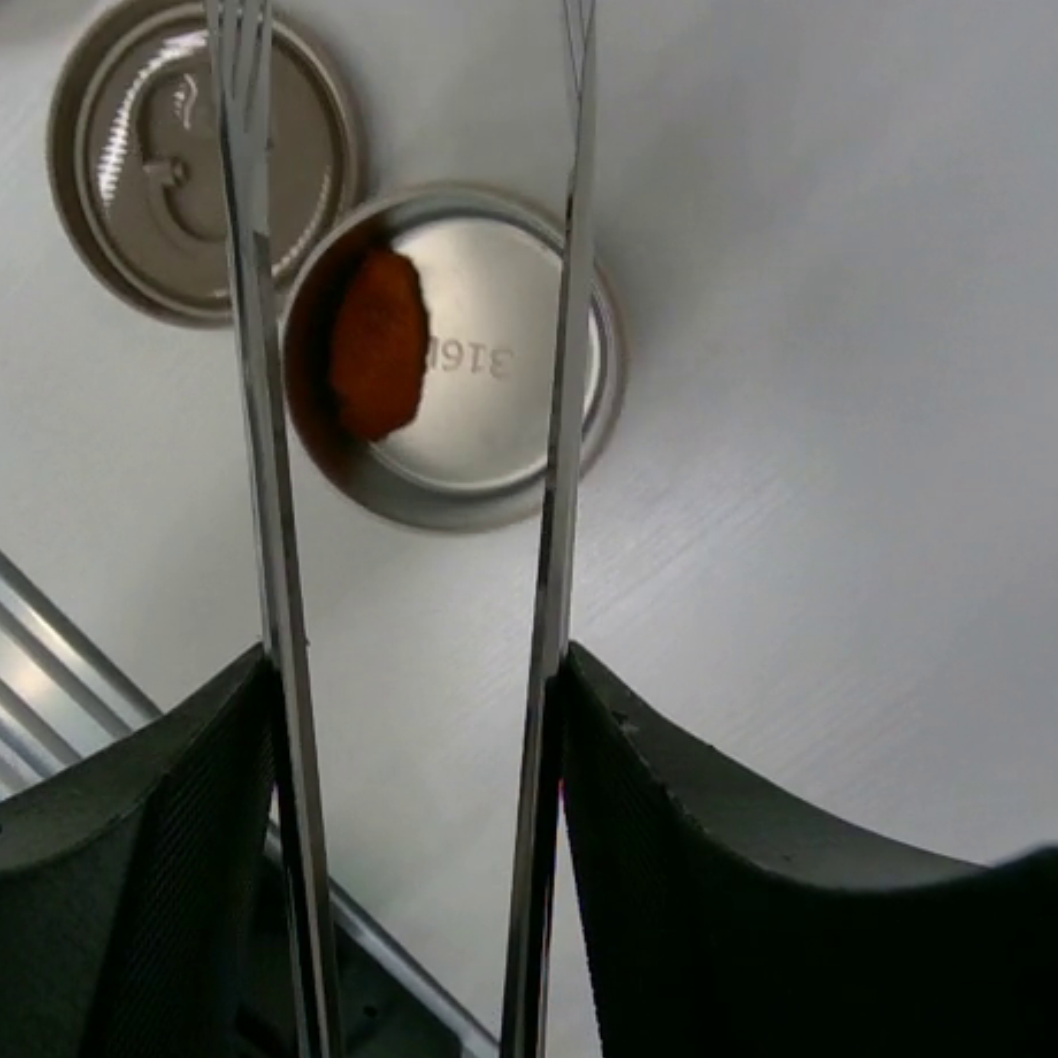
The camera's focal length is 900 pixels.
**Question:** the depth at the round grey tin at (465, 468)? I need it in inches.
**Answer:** 13.6 inches

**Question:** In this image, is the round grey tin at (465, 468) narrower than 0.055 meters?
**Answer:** No

